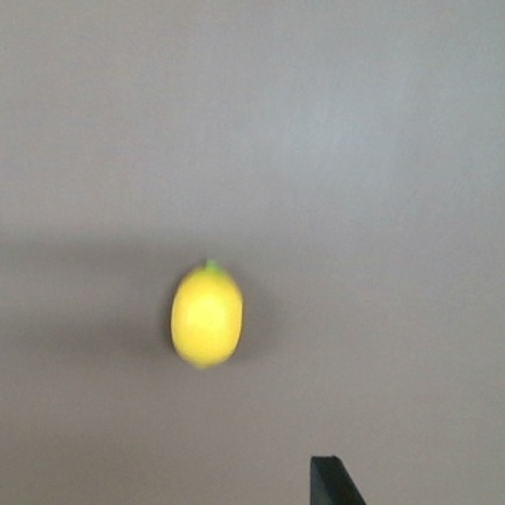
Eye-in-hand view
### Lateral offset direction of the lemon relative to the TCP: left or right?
Right.

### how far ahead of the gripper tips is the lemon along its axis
About 11.8 in.

